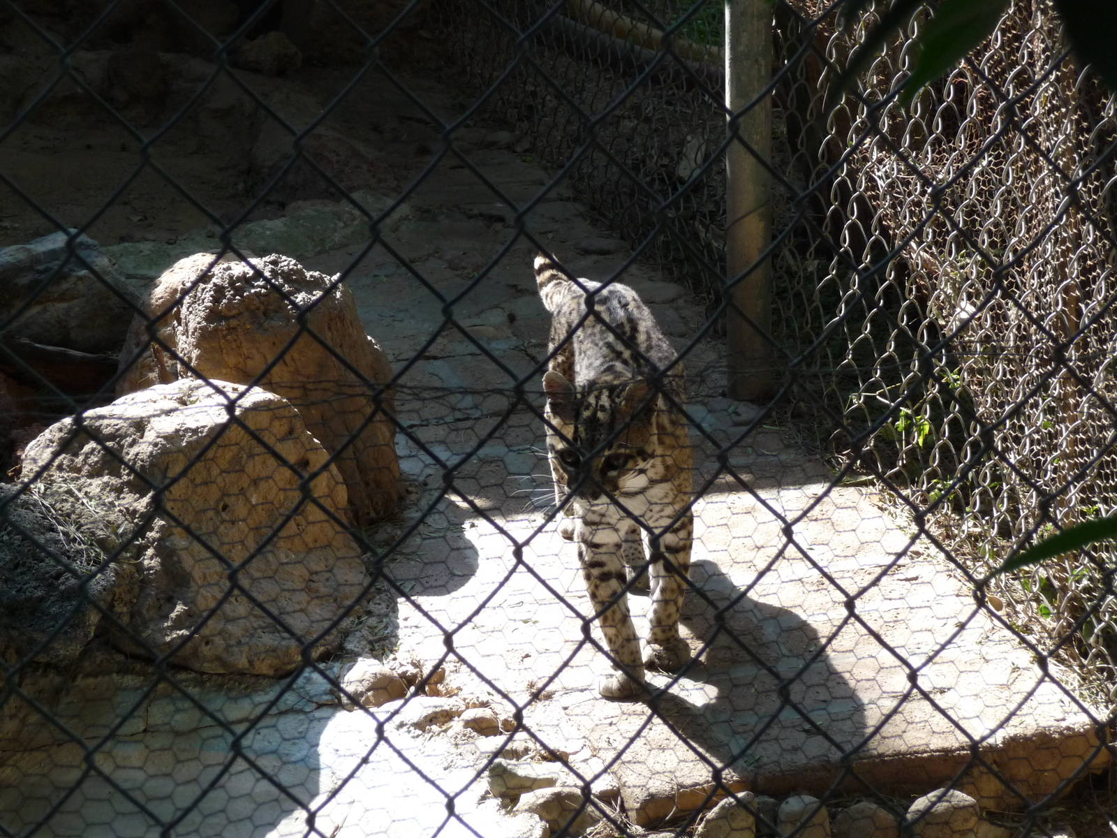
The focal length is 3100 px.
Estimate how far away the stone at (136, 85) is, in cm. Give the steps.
Opposite edges: (138, 47), (138, 123)
True size ≈ 14.5 cm
Size in the image = 123 - 47 = 76 px
Depth = focal length * true size / size in the image = 3100 * 14.5 / 76 = 591.4 cm
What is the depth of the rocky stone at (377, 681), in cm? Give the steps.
Opposite edges: (340, 684), (404, 684)
True size ≈ 6.5 cm
Size in the image = 404 - 340 = 64 px
Depth = focal length * true size / size in the image = 3100 * 6.5 / 64 = 314.8 cm
